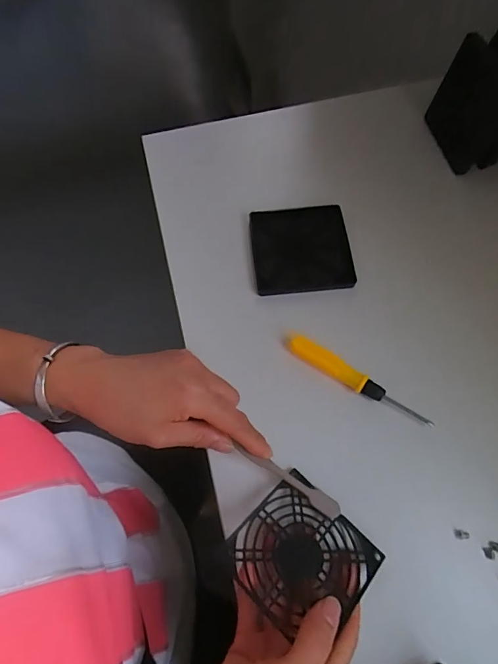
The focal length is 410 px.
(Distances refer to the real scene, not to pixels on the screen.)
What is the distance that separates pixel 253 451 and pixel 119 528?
0.389 ft

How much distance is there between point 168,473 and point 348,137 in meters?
0.54

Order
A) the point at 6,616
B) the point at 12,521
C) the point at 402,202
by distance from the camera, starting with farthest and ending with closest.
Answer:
1. the point at 402,202
2. the point at 12,521
3. the point at 6,616

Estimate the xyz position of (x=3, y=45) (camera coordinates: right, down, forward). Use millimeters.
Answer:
(-709, -829, 1197)

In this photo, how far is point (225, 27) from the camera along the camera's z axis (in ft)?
4.43

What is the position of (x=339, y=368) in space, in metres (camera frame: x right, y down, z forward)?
(0.079, 0.032, 0.361)

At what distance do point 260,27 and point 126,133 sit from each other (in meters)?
0.61

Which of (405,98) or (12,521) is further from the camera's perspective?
(405,98)

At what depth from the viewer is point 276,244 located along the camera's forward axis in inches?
16.87

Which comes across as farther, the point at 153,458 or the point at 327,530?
the point at 153,458

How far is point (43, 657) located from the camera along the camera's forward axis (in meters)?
0.20

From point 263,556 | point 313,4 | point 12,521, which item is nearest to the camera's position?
point 12,521

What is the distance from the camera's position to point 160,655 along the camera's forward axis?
1.151 feet

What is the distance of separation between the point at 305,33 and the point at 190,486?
1455mm

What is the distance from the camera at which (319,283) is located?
0.41 meters

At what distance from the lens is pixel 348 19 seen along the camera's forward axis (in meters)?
1.28

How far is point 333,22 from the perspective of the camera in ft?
4.29

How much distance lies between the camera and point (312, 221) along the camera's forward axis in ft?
1.42

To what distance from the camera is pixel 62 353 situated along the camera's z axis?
0.32 metres

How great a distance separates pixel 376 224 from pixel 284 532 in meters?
0.46

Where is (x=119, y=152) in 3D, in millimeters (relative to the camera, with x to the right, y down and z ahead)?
(-524, -730, 1682)

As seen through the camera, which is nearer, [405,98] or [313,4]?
[405,98]

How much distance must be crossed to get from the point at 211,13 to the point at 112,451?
4.467 feet
